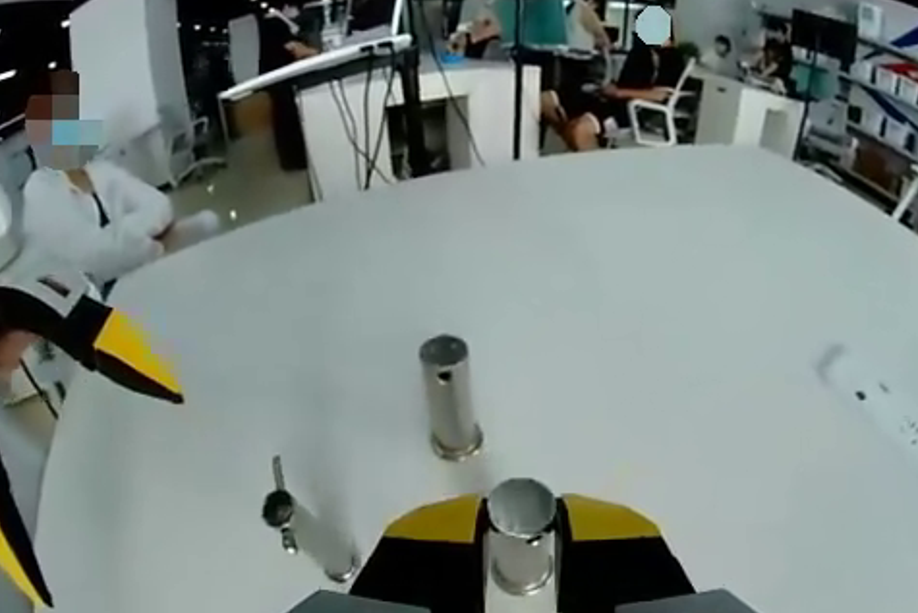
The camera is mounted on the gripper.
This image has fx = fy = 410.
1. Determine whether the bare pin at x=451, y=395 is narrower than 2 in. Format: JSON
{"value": true}
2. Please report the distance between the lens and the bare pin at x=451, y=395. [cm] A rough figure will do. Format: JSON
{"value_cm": 16}
